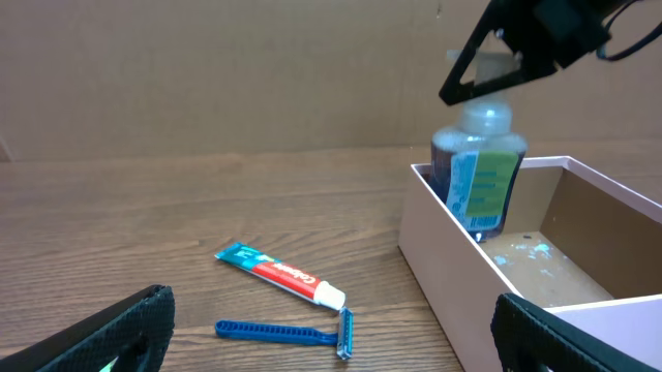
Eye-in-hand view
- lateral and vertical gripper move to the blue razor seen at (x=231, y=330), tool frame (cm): 8.2 to the left / 15.3 down
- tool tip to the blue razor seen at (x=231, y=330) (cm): 21.2
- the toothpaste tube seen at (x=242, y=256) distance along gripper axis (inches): 8.2
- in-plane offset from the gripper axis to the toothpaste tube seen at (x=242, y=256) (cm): 9.2 to the left / 14.5 down
